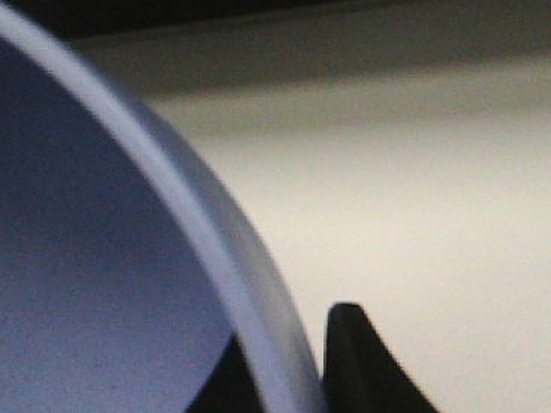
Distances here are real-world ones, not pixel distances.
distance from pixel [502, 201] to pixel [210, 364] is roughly 19.1 centimetres
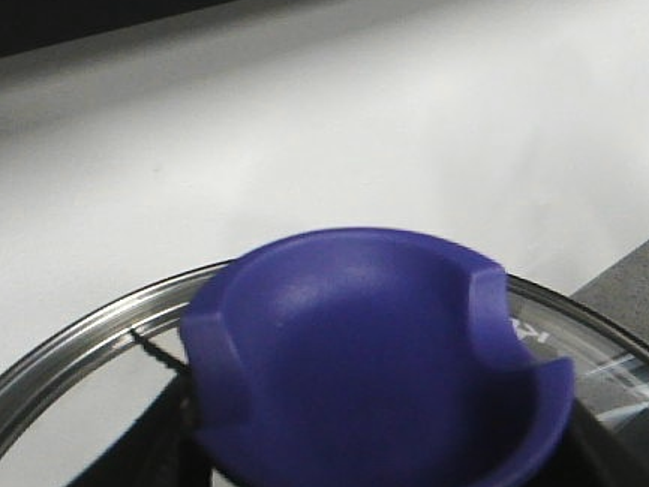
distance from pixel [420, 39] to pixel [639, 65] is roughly 23.0 centimetres
